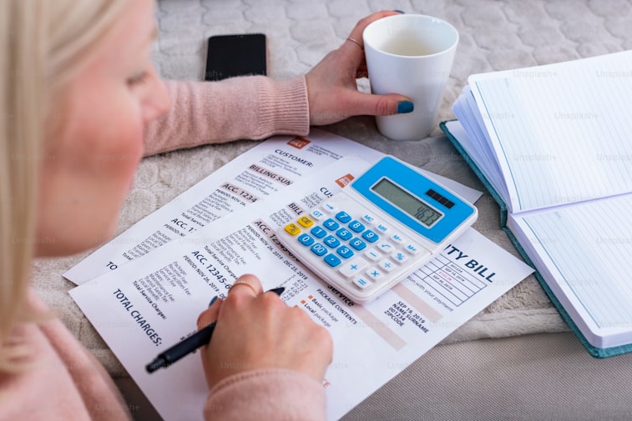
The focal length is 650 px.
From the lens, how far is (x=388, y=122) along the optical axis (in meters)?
0.74

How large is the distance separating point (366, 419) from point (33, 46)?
0.38 m

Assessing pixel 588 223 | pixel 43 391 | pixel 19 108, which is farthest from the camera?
pixel 588 223

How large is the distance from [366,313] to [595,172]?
272 millimetres

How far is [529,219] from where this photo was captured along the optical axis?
622mm

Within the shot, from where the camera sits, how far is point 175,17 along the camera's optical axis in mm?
978

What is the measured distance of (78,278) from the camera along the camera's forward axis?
590mm

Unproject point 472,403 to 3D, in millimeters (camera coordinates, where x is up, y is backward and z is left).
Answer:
(-162, -555, -131)

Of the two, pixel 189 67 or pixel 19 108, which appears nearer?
pixel 19 108

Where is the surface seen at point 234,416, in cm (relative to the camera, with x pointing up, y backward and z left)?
(-15, -46, 6)

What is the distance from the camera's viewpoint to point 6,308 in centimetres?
37

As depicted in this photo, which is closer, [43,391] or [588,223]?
[43,391]

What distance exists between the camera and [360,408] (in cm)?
53

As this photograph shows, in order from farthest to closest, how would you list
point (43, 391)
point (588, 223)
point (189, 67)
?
1. point (189, 67)
2. point (588, 223)
3. point (43, 391)

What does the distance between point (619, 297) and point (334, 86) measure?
1.22ft

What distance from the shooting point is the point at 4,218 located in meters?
0.33

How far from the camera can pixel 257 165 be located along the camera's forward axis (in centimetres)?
72

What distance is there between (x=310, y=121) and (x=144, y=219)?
0.22 meters

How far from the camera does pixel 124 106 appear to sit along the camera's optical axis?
15.1 inches

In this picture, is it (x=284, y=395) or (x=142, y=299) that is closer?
(x=284, y=395)

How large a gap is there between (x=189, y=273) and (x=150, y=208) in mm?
112

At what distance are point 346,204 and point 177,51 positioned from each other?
408 mm

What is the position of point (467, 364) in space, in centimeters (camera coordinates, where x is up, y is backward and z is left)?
(-13, -55, -13)
